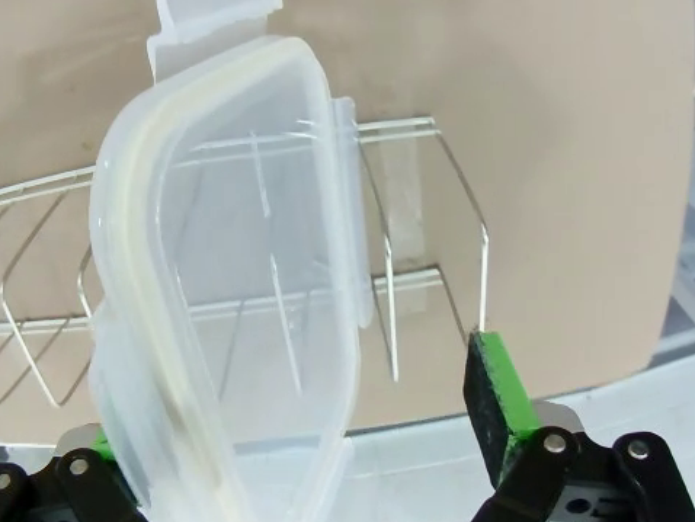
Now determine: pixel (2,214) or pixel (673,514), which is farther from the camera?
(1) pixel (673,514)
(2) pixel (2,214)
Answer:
2
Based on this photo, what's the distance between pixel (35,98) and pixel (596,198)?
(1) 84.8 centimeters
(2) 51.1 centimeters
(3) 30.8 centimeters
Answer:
3
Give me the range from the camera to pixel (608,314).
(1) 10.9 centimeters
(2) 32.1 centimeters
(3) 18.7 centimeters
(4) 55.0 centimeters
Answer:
2
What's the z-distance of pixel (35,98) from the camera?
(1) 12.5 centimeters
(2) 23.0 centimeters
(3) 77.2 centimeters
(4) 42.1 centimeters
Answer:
2
